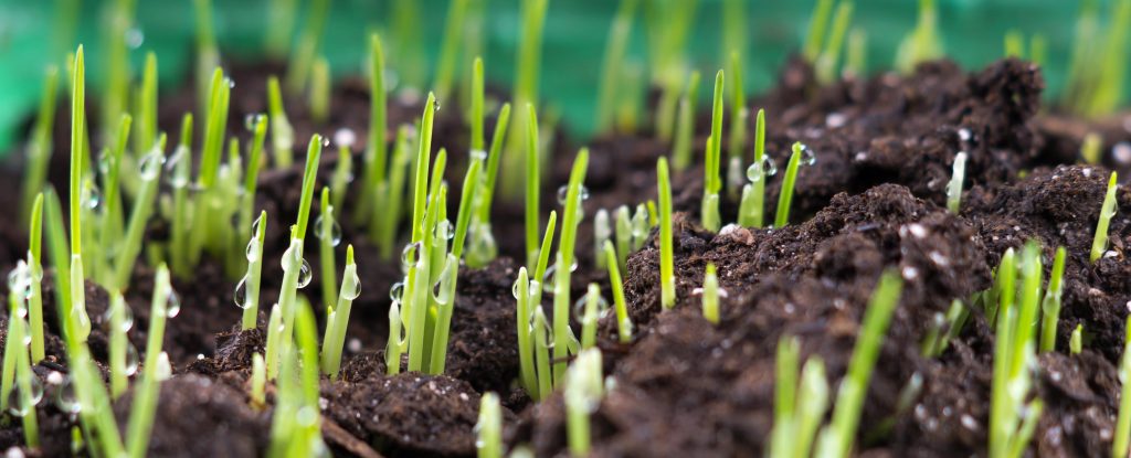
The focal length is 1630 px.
Query: Can you estimate how long the tiny seedling emerging from soil @ (1103, 221) is?
Result: 1.3 centimeters
Query: How long is the green grass sprout @ (77, 206), as best you can tell?
Result: 4.0 centimeters
Query: Which is the far one, the green grass sprout @ (77, 206) or the young grass blade @ (40, 144)?
Result: the young grass blade
Query: Camera-to-tiny seedling emerging from soil @ (1103, 221) range?
Result: 22.7 centimeters
